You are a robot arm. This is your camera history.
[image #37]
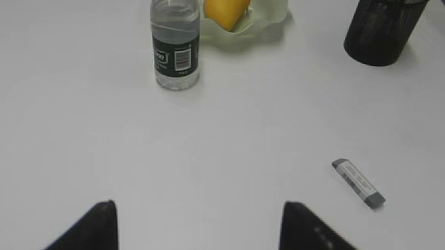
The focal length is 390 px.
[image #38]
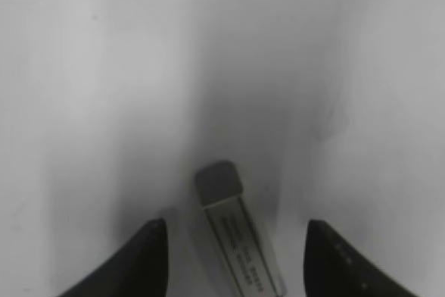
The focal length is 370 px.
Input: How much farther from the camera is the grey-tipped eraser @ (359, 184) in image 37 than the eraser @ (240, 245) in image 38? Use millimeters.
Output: 283 mm
